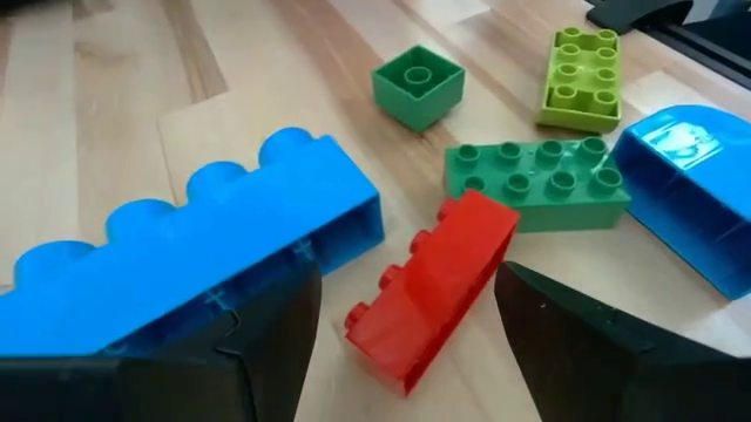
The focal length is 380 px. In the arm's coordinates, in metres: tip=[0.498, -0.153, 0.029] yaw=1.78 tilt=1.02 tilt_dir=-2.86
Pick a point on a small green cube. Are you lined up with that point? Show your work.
Small green cube: pixel (418, 86)
Going straight down, the gripper lands at: (414, 289)
Error right in the image ≈ 0.009 m
Error up in the image ≈ 0.108 m
Image right, in the arm's axes = (cos(yaw), sin(yaw)) = (cos(1.78), sin(1.78)) = (-0.208, 0.978)
Image up, in the arm's axes = (-sin(yaw), cos(yaw)) = (-0.978, -0.208)
Move = error right × image right + error up × image up = 0.009 × (-0.208, 0.978) + 0.108 × (-0.978, -0.208) = (-0.107, -0.014) m
Goal = tip + move = (0.498, -0.153) + (-0.107, -0.014) = (0.391, -0.167) m
Distance to move = √((-0.107)² + (-0.014)²) = 0.108 m
Lined up (within 0.02 m)? 0.108 ≥ 0.02, so no
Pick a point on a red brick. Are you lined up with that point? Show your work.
Red brick: pixel (428, 292)
Going straight down, the gripper lands at: (414, 289)
Error right in the image ≈ 0.004 m
Error up in the image ≈ -0.001 m
Image right, in the arm's axes = (cos(yaw), sin(yaw)) = (cos(1.78), sin(1.78)) = (-0.208, 0.978)
Image up, in the arm's axes = (-sin(yaw), cos(yaw)) = (-0.978, -0.208)
Move = error right × image right + error up × image up = 0.004 × (-0.208, 0.978) + (-0.001) × (-0.978, -0.208) = (0.000, 0.004) m
Goal = tip + move = (0.498, -0.153) + (0.000, 0.004) = (0.498, -0.149) m
Distance to move = √(0.000² + 0.004²) = 0.004 m
Lined up (within 0.02 m)? 0.004 < 0.02, so yes
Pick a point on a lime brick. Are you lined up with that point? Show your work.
Lime brick: pixel (582, 76)
Going straight down, the gripper lands at: (414, 289)
Error right in the image ≈ 0.085 m
Error up in the image ≈ 0.107 m
Image right, in the arm's axes = (cos(yaw), sin(yaw)) = (cos(1.78), sin(1.78)) = (-0.208, 0.978)
Image up, in the arm's axes = (-sin(yaw), cos(yaw)) = (-0.978, -0.208)
Move = error right × image right + error up × image up = 0.085 × (-0.208, 0.978) + 0.107 × (-0.978, -0.208) = (-0.122, 0.061) m
Goal = tip + move = (0.498, -0.153) + (-0.122, 0.061) = (0.376, -0.092) m
Distance to move = √((-0.122)² + 0.061²) = 0.136 m
Lined up (within 0.02 m)? 0.136 ≥ 0.02, so no
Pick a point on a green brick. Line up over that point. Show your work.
Green brick: pixel (534, 182)
Going straight down, the gripper lands at: (414, 289)
Error right in the image ≈ 0.047 m
Error up in the image ≈ 0.045 m
Image right, in the arm's axes = (cos(yaw), sin(yaw)) = (cos(1.78), sin(1.78)) = (-0.208, 0.978)
Image up, in the arm's axes = (-sin(yaw), cos(yaw)) = (-0.978, -0.208)
Move = error right × image right + error up × image up = 0.047 × (-0.208, 0.978) + 0.045 × (-0.978, -0.208) = (-0.054, 0.037) m
Goal = tip + move = (0.498, -0.153) + (-0.054, 0.037) = (0.444, -0.116) m
Distance to move = √((-0.054)² + 0.037²) = 0.065 m
Lined up to begin with (within 0.02 m)? 0.065 ≥ 0.02, so no
